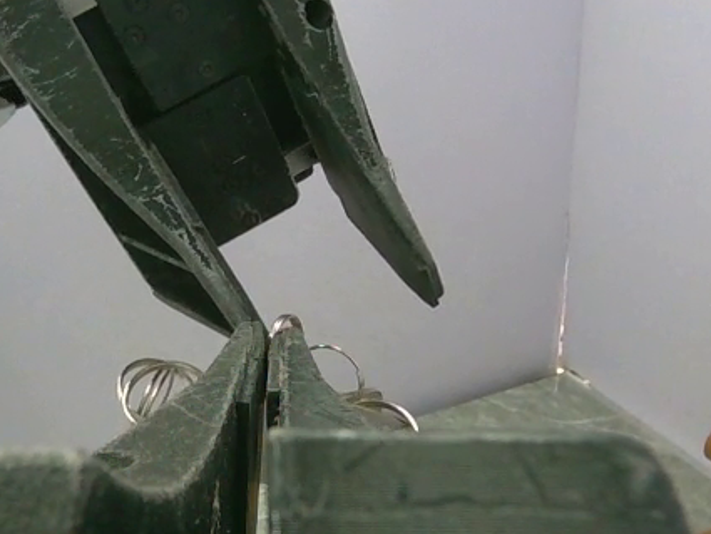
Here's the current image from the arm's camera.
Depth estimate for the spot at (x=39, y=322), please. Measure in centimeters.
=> ~70.1 centimeters
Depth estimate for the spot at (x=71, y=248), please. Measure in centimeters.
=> ~68.8 centimeters
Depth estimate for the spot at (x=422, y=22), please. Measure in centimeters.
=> ~76.7 centimeters
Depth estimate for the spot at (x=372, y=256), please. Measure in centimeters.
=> ~84.9 centimeters
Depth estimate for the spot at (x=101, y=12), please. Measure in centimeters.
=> ~16.1 centimeters
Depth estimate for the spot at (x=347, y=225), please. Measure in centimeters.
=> ~81.8 centimeters
